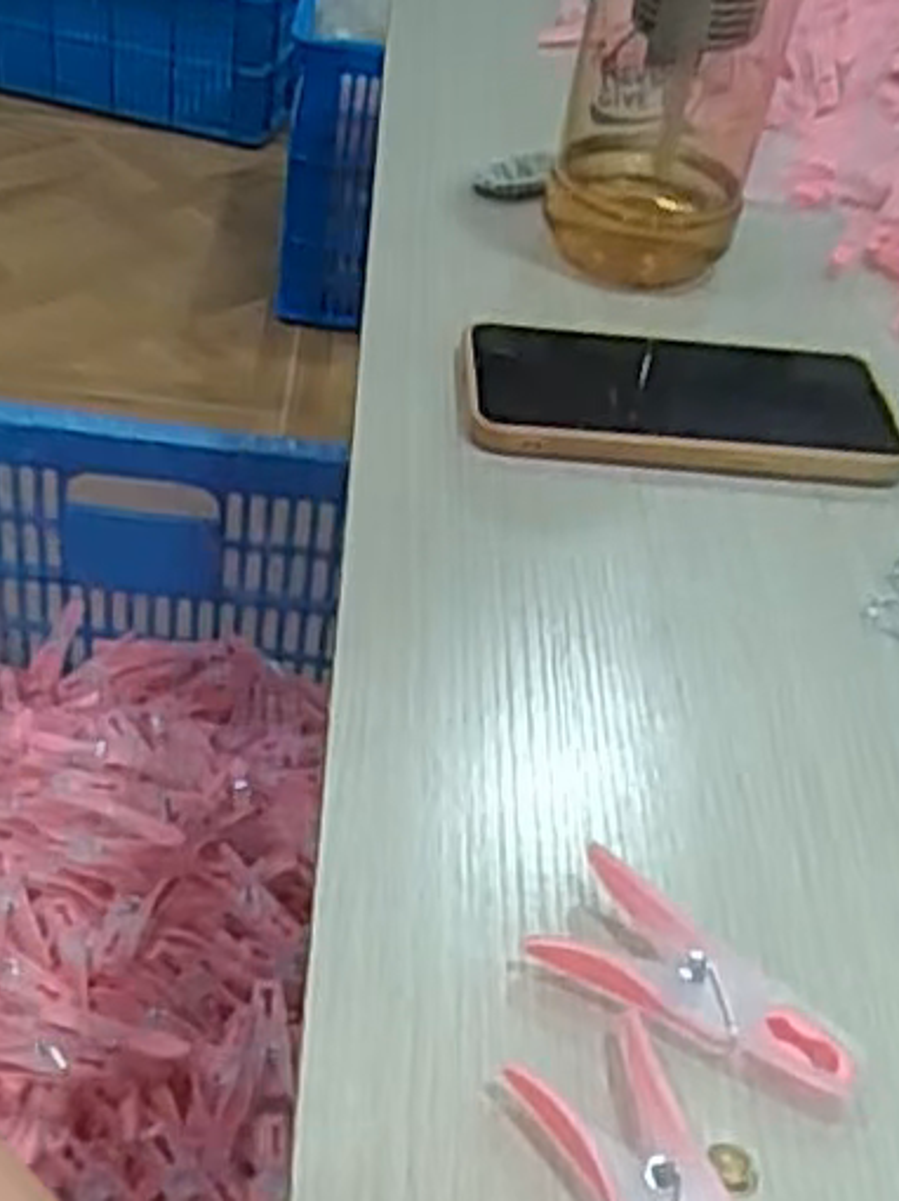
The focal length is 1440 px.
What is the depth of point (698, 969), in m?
0.330
